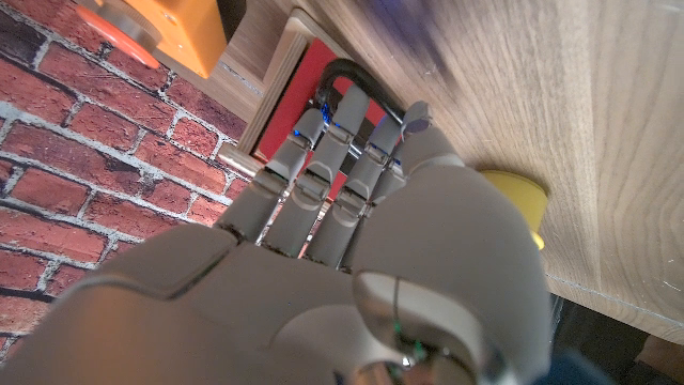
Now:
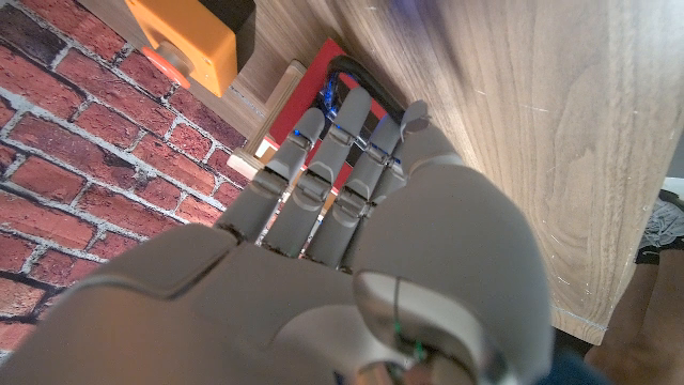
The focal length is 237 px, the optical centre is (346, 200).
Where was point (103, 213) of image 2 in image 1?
[112, 222]
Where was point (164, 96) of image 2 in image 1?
[160, 89]
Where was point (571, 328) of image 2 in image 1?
[649, 327]
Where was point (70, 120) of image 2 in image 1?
[63, 124]
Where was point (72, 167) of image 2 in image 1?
[73, 176]
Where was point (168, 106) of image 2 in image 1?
[166, 99]
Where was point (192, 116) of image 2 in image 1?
[194, 108]
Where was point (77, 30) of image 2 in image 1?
[55, 20]
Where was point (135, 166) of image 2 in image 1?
[139, 169]
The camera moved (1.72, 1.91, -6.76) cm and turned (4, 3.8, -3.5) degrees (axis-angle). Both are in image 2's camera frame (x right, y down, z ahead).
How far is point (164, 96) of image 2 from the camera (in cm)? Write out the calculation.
Same point in image 1: (160, 89)
Lens distortion: small, but non-square pixels can throw off triangulation
Depth by eye ≈ 55.2 cm
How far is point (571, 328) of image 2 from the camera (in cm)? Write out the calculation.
Same point in image 1: (649, 327)
Lens distortion: small, but non-square pixels can throw off triangulation
Depth by eye ≈ 54.3 cm
